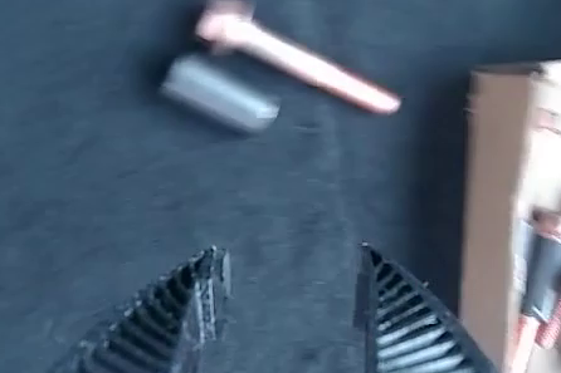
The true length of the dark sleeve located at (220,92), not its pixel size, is 4 cm.
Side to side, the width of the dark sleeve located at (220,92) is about 2 cm.
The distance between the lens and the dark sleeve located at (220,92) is 19 cm.
